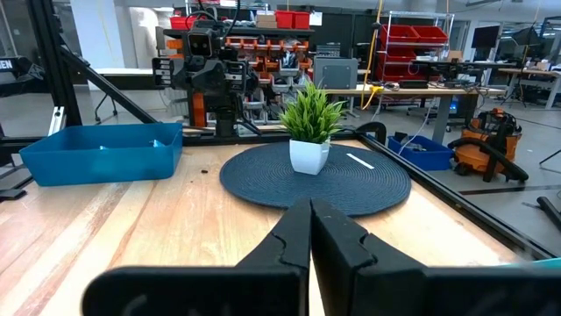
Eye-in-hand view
Operator: Nearer to camera: the spot at pixel (292, 25), or the spot at pixel (414, 25)?
Robot: The spot at pixel (292, 25)
Operator: Next: the spot at pixel (273, 63) or the spot at pixel (105, 27), which is closer to the camera?
Robot: The spot at pixel (273, 63)
Operator: Taking depth into account, what's the distance between the spot at pixel (458, 189) and the spot at pixel (105, 27)? Answer in centimeters. Roughly is fine. Say it as you would aloud.
Robot: Four hundred eighty-nine centimetres
Operator: Is the spot at pixel (301, 196) in excess of 20 centimetres from the lens?
Robot: Yes
Operator: Distance from camera: which is greater, the spot at pixel (102, 141) or the spot at pixel (458, 189)?
Robot: The spot at pixel (458, 189)
